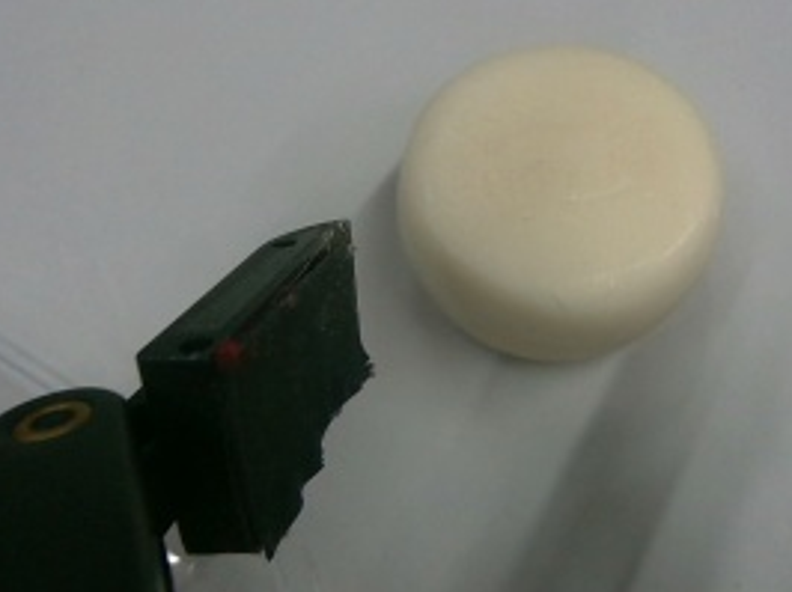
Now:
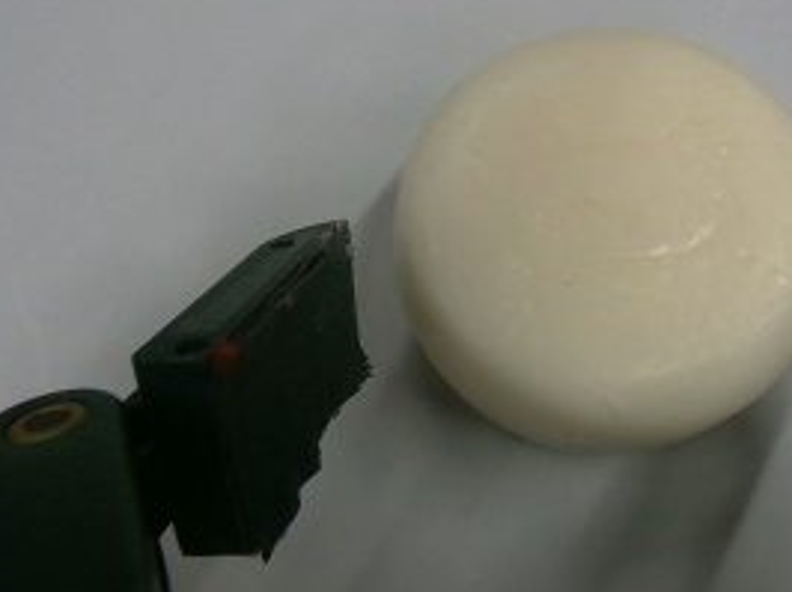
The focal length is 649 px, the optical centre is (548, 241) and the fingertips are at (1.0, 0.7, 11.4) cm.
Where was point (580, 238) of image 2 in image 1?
[535, 187]
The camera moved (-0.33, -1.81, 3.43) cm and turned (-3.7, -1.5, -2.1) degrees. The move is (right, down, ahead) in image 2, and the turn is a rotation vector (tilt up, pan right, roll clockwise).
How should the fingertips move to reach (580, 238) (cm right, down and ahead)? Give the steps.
Same point in image 1: (535, 187)
Lens distortion: small
With the camera's turn undone = (535, 187) rotated by (3.7, 1.5, 2.1) degrees = (555, 144)
Shift in y = 144 - 238 = -94 px
Pixels from centre = 144 - 241 = -97 px
Depth = (focal length · move down - pixels from centre · move ahead) / shift = (649 · (-1.81) - (-97) · 3.43) / (-94) = (-1174.69 - (-332.71)) / (-94) = -841.98 / (-94) = 9.0 cm
Right of the camera = (x - centre x) · depth / focal length = (580 - 548) · 9.0 / 649 = 0.4 cm
Down from the camera = (y - centre y) · depth / focal length = (238 - 241) · 9.0 / 649 = 0.0 cm
Offset = (right, down, depth) - fingertips = (0.4, 0.0, 9.0) - (1.0, 0.7, 11.4) = (-0.6, -0.7, -2.4) cm
Would the fingertips close on that exact spot? maybe
